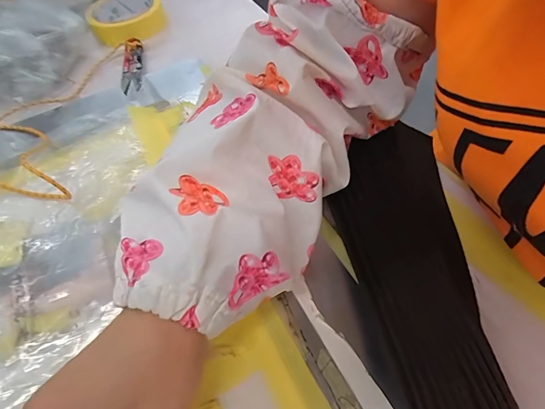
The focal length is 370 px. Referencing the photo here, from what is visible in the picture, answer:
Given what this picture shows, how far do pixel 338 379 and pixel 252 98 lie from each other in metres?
0.154

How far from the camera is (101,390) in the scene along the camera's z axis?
0.458 ft

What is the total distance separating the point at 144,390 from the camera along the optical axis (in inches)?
5.75

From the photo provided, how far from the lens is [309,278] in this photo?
0.747 feet

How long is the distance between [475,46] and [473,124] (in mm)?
33

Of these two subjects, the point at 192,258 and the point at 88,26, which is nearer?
the point at 192,258

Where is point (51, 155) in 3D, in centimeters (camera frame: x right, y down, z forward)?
(-18.9, -4.2, 31.3)

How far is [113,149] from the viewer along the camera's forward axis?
307 millimetres

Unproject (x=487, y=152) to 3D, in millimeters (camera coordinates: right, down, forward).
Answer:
(95, -23, 161)

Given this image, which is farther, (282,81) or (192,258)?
(282,81)

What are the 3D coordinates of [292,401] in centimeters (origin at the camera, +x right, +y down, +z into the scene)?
(1.0, 10.0, 18.6)

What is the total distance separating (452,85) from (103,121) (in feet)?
0.945

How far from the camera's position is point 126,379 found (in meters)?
0.144

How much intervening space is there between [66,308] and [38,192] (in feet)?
0.373

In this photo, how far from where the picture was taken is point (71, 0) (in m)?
0.529

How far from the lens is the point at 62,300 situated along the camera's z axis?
229mm

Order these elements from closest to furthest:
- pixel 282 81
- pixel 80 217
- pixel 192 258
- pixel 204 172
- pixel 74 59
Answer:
pixel 192 258 < pixel 204 172 < pixel 282 81 < pixel 80 217 < pixel 74 59

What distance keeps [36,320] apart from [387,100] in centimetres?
25.9

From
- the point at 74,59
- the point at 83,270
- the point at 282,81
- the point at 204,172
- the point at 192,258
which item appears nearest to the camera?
the point at 192,258

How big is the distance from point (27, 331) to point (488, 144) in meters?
0.261

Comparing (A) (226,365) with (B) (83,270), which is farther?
(B) (83,270)

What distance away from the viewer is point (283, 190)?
0.211 metres

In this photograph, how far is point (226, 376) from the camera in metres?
0.195
